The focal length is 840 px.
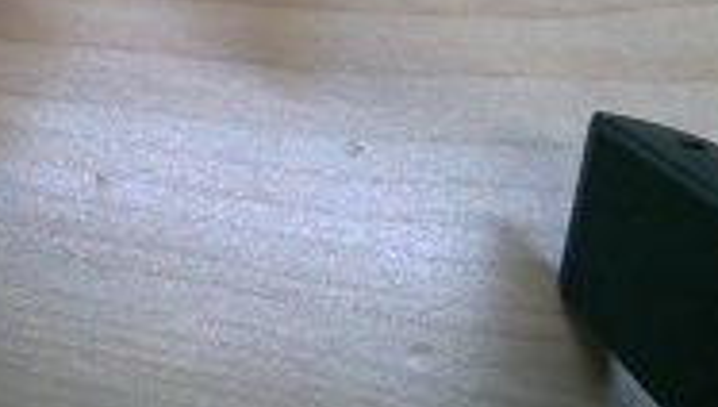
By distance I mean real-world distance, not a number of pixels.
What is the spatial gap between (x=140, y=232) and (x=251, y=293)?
16 mm

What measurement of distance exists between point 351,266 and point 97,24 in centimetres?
4.8

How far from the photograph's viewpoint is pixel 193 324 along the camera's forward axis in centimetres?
10.0

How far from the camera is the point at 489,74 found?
0.395 ft

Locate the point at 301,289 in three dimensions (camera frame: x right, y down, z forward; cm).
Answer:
(-0.7, 1.0, 10.4)

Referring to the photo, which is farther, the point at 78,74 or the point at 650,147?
the point at 78,74

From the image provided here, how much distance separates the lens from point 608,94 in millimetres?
123

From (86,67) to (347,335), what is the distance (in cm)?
4.9

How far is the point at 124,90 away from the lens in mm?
108

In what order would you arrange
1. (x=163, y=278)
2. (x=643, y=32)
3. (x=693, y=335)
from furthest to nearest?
(x=643, y=32) → (x=163, y=278) → (x=693, y=335)

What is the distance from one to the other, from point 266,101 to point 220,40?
0.037 feet

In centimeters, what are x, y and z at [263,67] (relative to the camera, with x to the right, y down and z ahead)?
(-1.3, -1.9, 11.4)

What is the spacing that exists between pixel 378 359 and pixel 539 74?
0.153 ft

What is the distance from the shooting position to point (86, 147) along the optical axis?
10.4cm

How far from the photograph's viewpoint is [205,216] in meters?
0.105

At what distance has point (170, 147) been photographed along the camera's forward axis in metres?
0.107

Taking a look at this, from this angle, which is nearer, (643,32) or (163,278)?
(163,278)

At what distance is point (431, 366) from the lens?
0.342 feet

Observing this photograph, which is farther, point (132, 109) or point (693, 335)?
point (132, 109)

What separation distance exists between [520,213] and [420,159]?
0.046 ft

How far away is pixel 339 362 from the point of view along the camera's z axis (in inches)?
4.01

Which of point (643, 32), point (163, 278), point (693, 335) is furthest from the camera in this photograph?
point (643, 32)

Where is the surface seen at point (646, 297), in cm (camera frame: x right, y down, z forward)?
(2.6, 0.8, 8.5)
